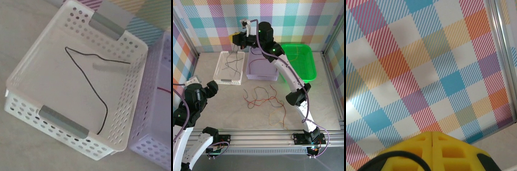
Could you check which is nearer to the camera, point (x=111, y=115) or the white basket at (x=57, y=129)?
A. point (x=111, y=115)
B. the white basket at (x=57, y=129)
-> B
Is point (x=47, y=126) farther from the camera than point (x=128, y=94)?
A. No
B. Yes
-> A
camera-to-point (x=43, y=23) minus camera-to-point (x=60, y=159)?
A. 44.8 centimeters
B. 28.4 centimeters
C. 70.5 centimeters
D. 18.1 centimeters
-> D
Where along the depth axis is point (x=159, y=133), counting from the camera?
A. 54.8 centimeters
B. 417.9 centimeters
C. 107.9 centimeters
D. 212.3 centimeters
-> A
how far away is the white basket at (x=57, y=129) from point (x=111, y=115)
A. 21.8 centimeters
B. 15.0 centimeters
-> B
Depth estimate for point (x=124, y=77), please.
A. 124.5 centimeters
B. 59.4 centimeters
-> B
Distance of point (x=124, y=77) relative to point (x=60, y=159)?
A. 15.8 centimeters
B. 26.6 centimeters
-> B
